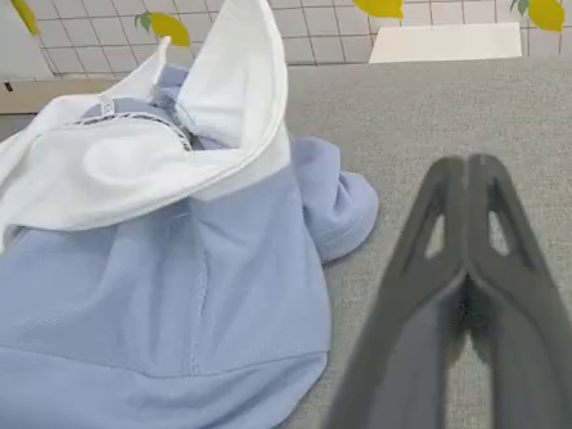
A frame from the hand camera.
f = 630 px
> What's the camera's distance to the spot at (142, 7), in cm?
~104.5 cm
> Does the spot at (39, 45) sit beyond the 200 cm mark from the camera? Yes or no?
No
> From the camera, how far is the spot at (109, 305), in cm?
~25.3 cm
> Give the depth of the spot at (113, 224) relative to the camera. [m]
~0.267 m
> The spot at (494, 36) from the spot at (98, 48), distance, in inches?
~26.0 in
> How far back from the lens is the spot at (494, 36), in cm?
~87.7 cm
